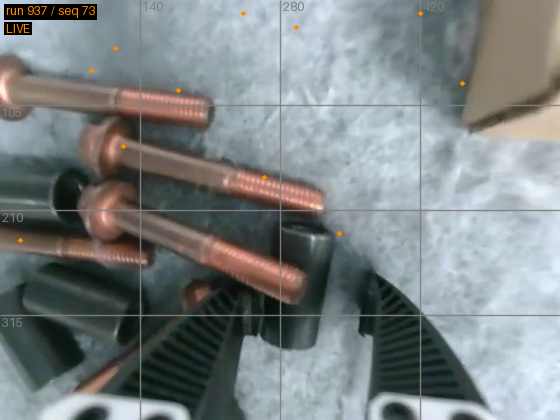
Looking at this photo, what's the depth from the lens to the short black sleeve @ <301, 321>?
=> I'd say 4.9 inches.
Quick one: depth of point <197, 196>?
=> About 5.4 inches.
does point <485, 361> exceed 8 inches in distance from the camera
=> no
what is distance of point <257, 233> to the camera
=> 5.3 inches or so.
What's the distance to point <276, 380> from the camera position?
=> It's about 5.5 inches away.
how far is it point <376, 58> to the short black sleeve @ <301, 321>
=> That's roughly 3.3 inches.
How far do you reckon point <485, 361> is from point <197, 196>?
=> Roughly 4.3 inches.
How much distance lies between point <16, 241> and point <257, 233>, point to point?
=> They're about 3.3 inches apart.
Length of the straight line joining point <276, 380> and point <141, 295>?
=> Best guess: 2.2 inches.
